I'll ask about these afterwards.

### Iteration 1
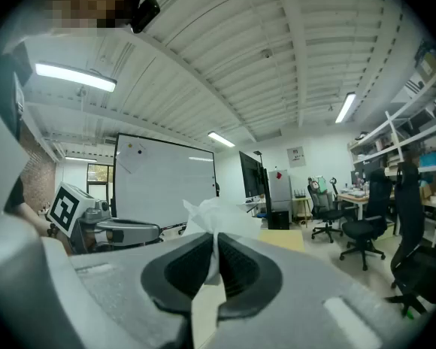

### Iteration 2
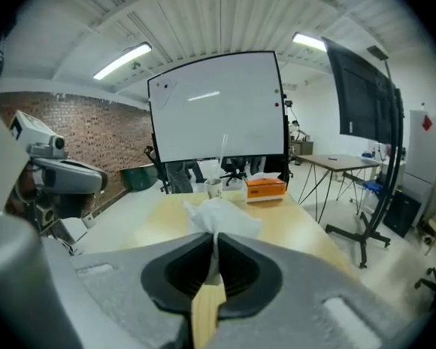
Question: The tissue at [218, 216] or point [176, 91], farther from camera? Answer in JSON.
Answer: {"estimate": "point [176, 91]"}

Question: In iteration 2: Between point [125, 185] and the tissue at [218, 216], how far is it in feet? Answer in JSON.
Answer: {"estimate_ft": 10.9}

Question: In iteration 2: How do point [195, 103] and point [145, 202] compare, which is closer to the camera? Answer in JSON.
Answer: {"estimate": "point [195, 103]"}

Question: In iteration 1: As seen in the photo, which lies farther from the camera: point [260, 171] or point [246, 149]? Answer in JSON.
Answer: {"estimate": "point [246, 149]"}

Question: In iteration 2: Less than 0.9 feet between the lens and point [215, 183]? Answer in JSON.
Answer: {"estimate": false}

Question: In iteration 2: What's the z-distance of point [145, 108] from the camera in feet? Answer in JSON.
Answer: {"estimate_ft": 11.0}

